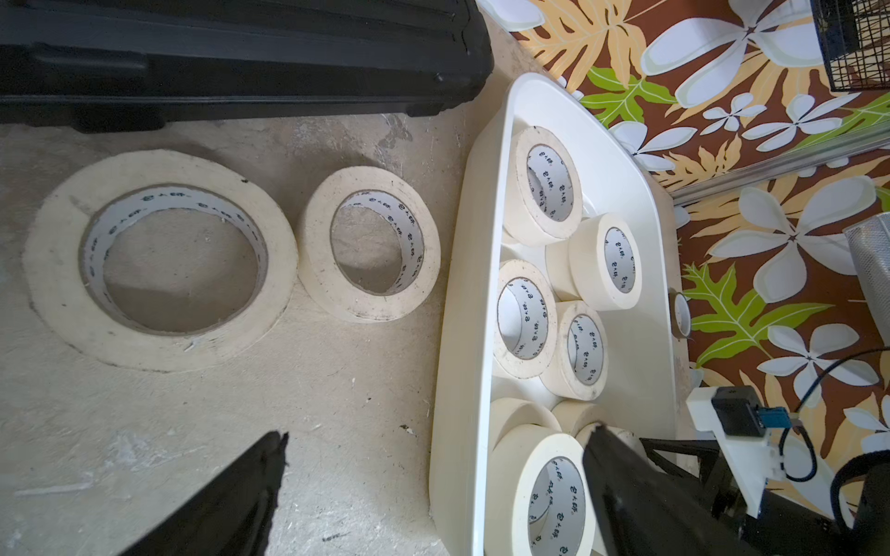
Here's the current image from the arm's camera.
After a horizontal flip (left swapped with right), which half of the image would the masking-tape roll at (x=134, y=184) be in, left or right?

right

Sorting detections by x descending, would the masking-tape roll come before or after an object sitting exactly at the image centre?

after

